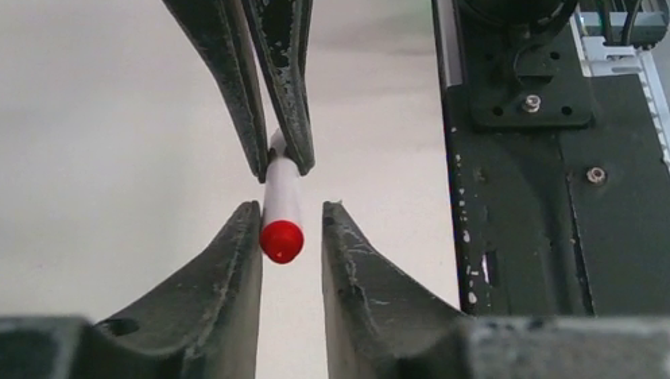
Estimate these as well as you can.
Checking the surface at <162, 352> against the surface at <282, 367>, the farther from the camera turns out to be the surface at <282, 367>.
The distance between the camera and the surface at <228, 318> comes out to 3.1 inches.
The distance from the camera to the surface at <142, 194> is 13.2 inches.
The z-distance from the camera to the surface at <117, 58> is 14.9 inches.
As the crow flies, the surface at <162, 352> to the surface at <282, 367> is 10.5 inches.
